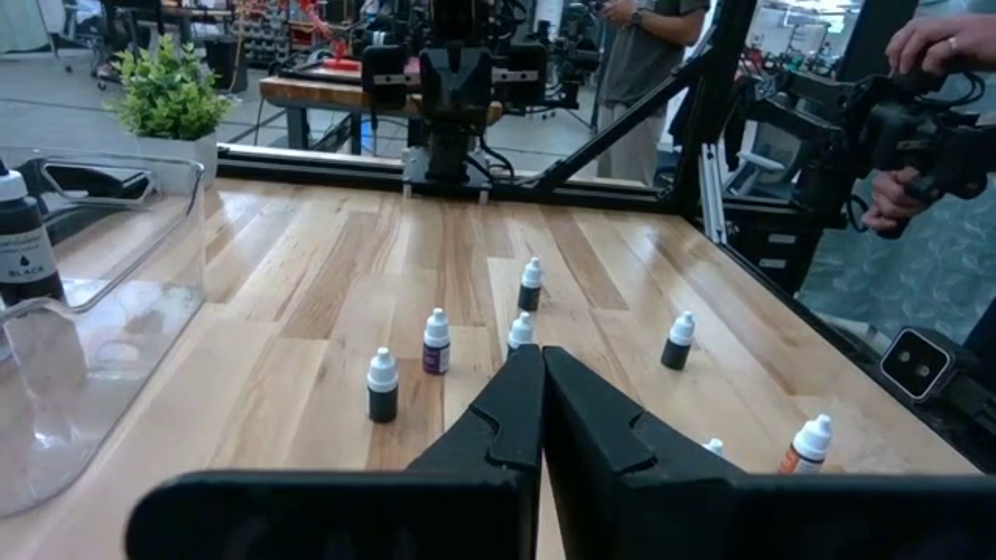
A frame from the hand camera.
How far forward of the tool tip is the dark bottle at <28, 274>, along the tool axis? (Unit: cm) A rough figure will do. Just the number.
24

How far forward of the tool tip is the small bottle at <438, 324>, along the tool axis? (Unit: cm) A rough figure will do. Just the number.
23

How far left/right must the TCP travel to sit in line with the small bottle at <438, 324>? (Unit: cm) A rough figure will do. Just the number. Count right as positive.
-6

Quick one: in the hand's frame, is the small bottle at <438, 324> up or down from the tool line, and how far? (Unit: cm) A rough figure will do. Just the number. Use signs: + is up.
-9

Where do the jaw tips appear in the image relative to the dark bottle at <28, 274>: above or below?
below

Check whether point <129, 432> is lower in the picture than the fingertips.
yes

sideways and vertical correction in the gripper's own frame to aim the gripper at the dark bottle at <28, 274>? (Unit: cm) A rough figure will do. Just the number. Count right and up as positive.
[-35, -6]

